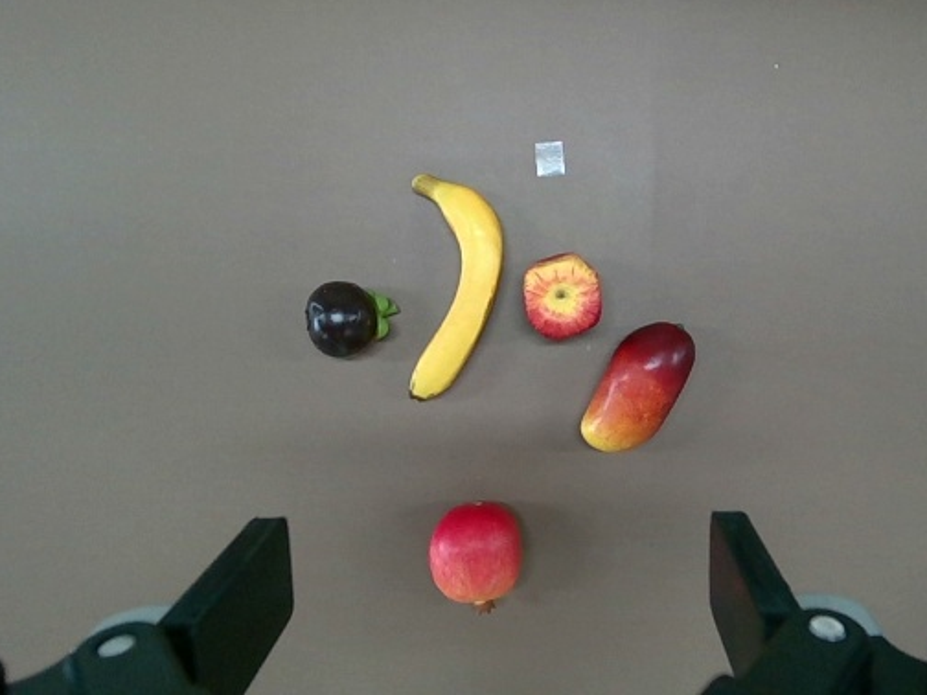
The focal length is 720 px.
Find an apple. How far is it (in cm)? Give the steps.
Location: (563, 285)
Endpoints: (559, 255), (566, 339)
Span in the image = sqrt((566 - 559)^2 + (339 - 255)^2) = 84 px
True span ≈ 6.7 cm
Depth = focal length * true span / span in the image = 720 * 6.7 / 84 = 57.4 cm
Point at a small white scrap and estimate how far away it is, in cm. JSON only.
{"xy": [550, 153], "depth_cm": 62.3}
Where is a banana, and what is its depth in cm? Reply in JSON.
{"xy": [473, 221], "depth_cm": 59.4}
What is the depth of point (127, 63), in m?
0.618
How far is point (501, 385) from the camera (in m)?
0.622
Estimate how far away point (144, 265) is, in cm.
61.8
